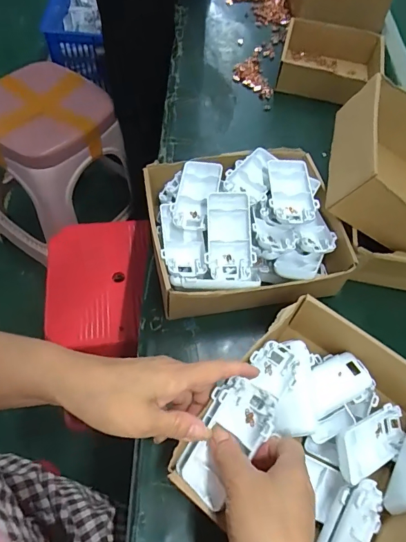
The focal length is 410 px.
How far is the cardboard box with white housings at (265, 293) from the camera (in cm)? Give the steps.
Opposite edges: (153, 253), (343, 226)
Real span ~ 22.1 cm
Apparent span = sqrt((343 - 153)**2 + (253 - 226)**2) = 192 px
Depth = focal length * real span / apparent span = 410 * 22.1 / 192 = 47.2 cm
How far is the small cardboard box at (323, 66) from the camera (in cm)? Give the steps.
Opposite edges: (282, 50), (384, 71)
Real span ~ 17.6 cm
Apparent span = sqrt((384 - 282)**2 + (71 - 50)**2) = 104 px
Depth = focal length * real span / apparent span = 410 * 17.6 / 104 = 69.4 cm
